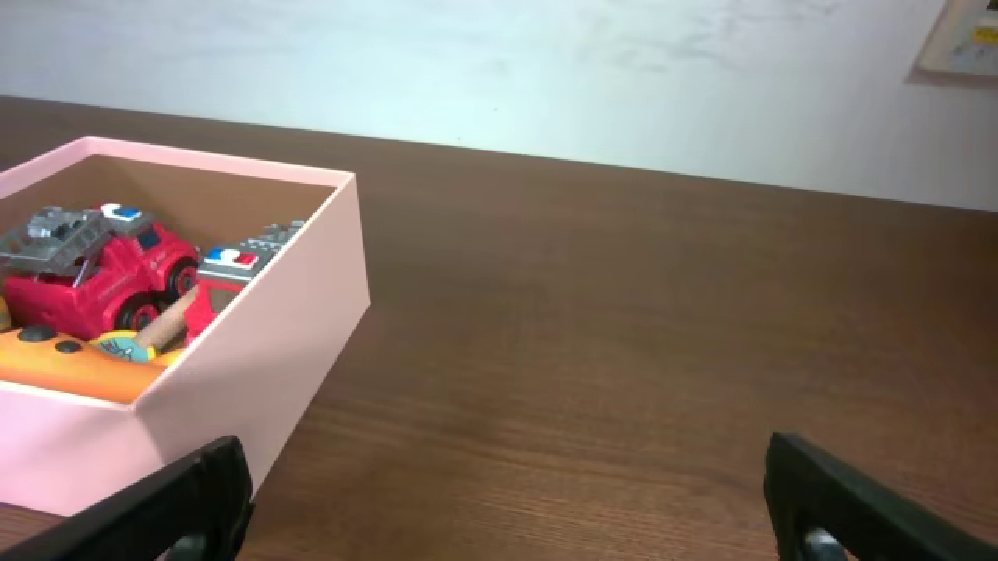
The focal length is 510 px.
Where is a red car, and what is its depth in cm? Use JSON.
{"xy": [102, 264], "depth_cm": 29.2}
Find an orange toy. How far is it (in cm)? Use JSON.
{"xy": [50, 360], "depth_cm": 22.5}
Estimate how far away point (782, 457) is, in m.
0.09
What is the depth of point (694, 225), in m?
0.49
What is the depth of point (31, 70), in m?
0.63
